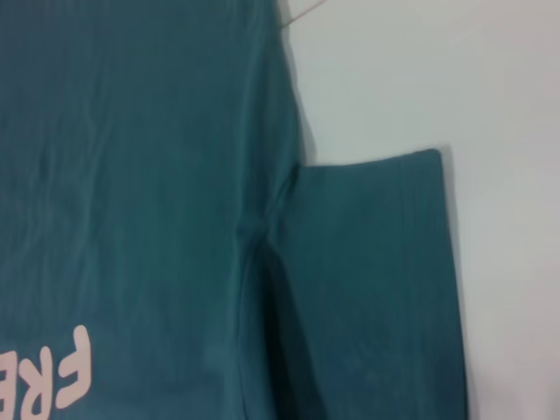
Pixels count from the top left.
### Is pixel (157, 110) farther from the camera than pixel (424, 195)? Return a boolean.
true

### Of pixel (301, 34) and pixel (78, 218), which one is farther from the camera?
pixel (78, 218)

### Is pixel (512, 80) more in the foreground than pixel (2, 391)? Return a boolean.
true

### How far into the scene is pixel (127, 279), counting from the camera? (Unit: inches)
13.4 inches

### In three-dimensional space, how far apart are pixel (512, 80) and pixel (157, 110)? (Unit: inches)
9.4 inches

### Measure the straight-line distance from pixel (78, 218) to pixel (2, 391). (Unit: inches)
5.2 inches

